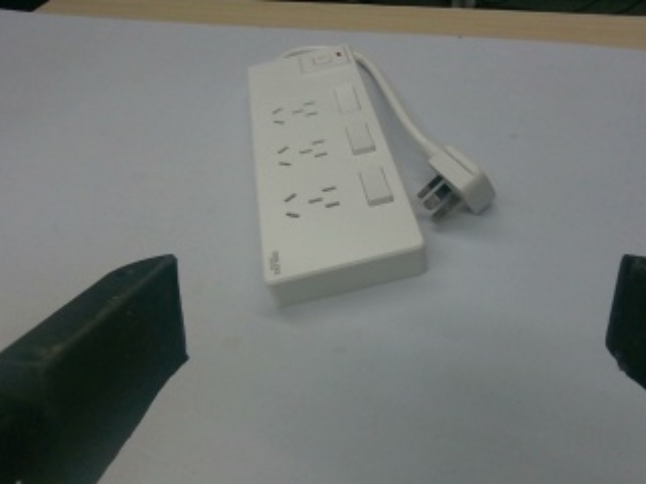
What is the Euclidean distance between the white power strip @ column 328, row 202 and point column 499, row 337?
4.6 in
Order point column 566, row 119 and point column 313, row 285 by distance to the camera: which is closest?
point column 313, row 285
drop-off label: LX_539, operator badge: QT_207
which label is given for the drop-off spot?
the drop-off label is LX_539.
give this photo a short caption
white power strip on a table
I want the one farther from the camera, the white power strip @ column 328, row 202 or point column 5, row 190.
point column 5, row 190
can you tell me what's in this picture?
a white power strip with three switches and its cord and plug beside it lies on a pale tabletop, with two dark gripper fingers at the edges of the view.
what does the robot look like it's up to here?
probably reaching for a power strip
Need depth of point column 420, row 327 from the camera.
8.6 in
